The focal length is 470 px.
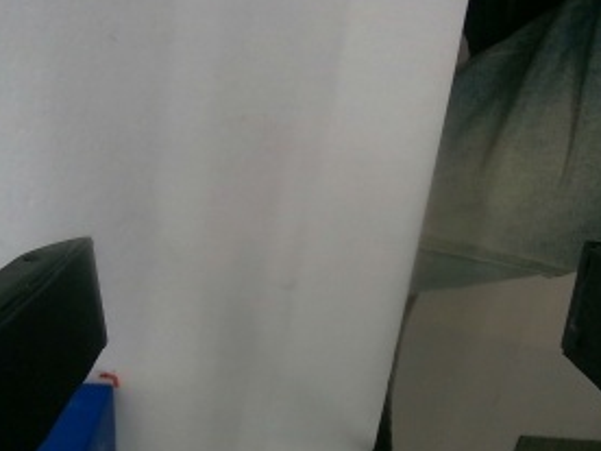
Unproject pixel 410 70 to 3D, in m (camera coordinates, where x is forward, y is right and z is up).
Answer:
(0.205, 0.047, 0.066)

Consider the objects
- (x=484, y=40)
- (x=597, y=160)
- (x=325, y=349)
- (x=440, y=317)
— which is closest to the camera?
(x=325, y=349)

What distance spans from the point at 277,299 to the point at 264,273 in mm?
15

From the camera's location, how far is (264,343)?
0.774 ft

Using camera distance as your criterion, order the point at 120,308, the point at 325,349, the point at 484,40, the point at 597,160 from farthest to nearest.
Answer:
1. the point at 484,40
2. the point at 597,160
3. the point at 325,349
4. the point at 120,308

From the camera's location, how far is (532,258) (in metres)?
0.359

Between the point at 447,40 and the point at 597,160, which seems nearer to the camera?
the point at 447,40

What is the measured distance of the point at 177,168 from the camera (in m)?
0.205

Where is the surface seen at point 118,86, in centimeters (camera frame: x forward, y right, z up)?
(19.2, -7.5, 5.7)

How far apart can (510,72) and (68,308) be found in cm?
37.0

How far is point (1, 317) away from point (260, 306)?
171 millimetres

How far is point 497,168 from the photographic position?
0.340m

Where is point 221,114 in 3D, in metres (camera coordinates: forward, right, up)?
(0.201, -0.034, 0.047)

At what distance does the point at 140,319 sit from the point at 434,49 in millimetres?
181

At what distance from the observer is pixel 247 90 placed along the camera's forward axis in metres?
0.199

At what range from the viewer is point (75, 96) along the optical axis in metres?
0.191

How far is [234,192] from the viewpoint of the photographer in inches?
8.32

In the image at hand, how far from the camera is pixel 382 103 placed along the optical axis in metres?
0.208

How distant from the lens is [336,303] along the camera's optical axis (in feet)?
0.768

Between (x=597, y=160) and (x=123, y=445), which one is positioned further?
(x=597, y=160)

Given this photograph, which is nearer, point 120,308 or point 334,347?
point 120,308

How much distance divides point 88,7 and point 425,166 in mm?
156

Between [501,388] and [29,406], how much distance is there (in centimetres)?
115.4
